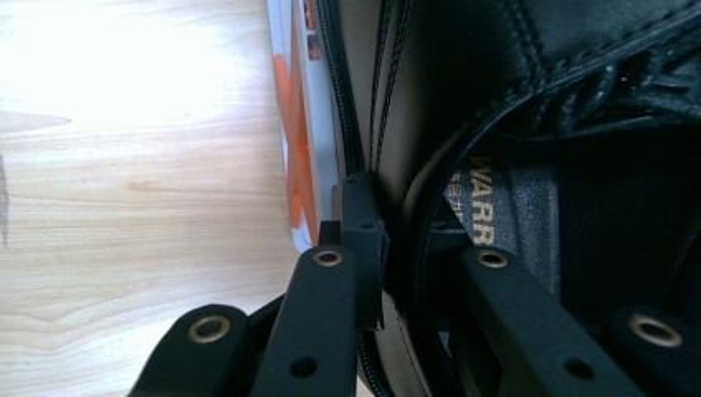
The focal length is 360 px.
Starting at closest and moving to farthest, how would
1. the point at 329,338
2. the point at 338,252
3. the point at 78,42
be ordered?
the point at 329,338, the point at 338,252, the point at 78,42

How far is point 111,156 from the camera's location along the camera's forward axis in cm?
28.5

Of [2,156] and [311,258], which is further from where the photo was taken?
[2,156]

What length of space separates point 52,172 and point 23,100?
0.056m

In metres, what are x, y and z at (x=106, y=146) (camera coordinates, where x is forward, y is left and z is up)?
(0.283, 0.194, 0.042)

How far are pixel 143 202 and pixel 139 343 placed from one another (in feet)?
0.414

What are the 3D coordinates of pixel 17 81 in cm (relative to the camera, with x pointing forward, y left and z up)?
(26.3, 24.6, 8.6)

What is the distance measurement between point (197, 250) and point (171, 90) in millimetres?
135

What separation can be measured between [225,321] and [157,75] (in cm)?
28.3

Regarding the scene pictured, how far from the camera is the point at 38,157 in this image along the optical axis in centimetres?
27.4

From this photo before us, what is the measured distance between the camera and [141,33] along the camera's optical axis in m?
0.275

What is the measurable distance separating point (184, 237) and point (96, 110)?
0.393 feet

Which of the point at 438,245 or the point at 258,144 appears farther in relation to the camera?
the point at 258,144

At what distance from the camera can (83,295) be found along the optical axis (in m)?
0.297

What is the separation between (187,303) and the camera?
317mm

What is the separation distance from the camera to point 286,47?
28.3 cm

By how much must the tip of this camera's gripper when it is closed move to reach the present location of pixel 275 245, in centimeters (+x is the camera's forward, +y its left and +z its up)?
(21.7, 7.9, -4.1)

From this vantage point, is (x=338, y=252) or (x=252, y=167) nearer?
(x=338, y=252)

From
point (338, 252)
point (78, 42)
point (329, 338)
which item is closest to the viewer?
point (329, 338)

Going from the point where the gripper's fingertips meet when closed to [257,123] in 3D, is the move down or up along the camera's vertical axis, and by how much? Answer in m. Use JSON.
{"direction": "up", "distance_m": 0.066}

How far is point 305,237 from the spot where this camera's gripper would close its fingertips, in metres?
0.218

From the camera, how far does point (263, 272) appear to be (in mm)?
329

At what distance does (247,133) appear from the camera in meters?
0.305

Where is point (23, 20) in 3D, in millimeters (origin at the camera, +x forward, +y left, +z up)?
(258, 236, 129)

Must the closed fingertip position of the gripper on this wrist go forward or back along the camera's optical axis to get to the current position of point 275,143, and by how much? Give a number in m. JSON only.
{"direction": "forward", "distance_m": 0.201}

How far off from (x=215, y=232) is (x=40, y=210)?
0.433ft

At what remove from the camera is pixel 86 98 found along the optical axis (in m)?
0.274
